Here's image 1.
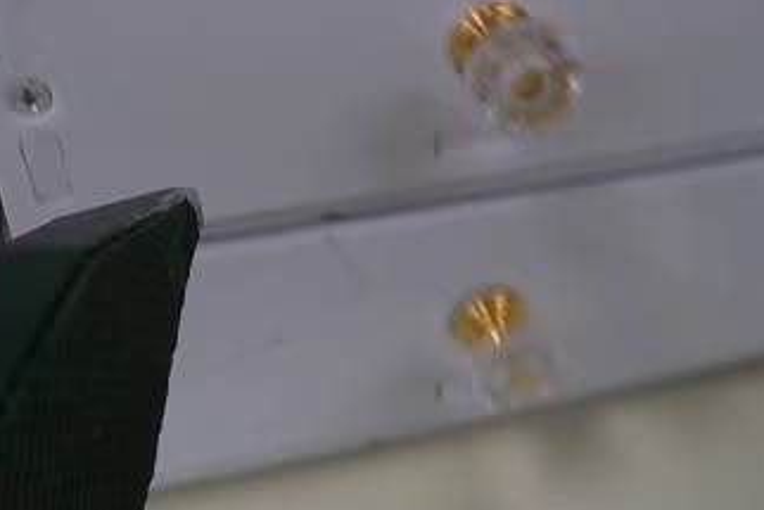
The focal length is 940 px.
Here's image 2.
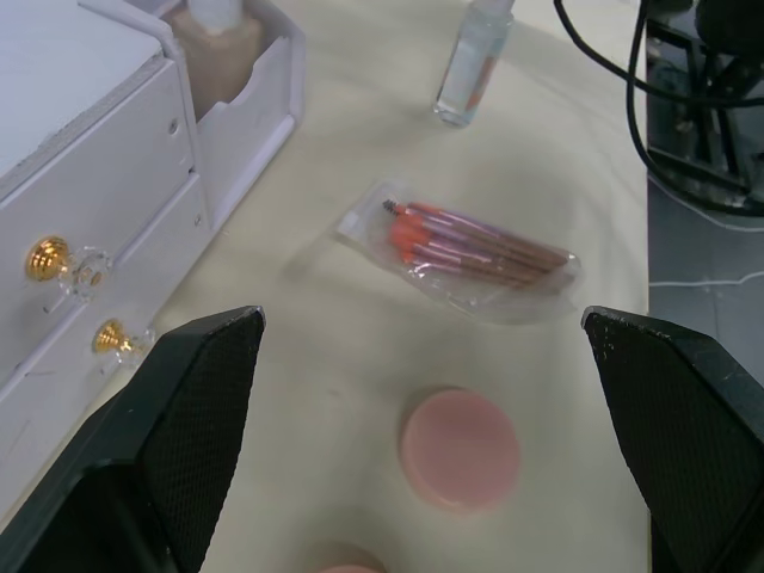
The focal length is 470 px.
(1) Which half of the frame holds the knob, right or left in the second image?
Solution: left
